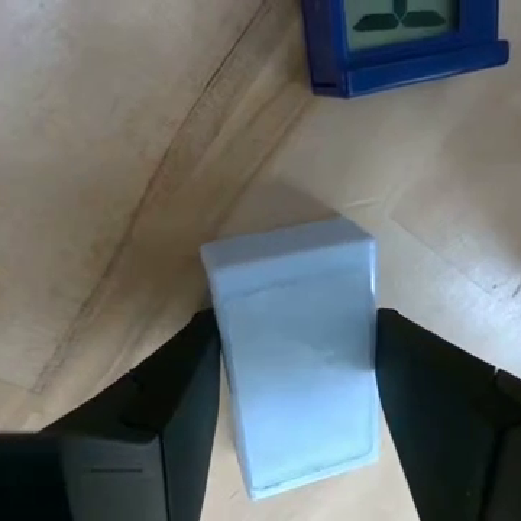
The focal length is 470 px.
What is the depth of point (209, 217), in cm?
10.0
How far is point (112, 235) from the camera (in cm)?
9.6
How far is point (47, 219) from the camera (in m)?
0.092
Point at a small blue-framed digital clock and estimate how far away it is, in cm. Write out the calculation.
Position in the image: (385, 44)
Edge pixels: (307, 49), (508, 49)
Size in the image = 508 − 307 = 201 px
Actual size ≈ 3.7 cm
Depth = focal length × actual size ÷ size in the image = 470 × 3.7 ÷ 201 = 8.7 cm
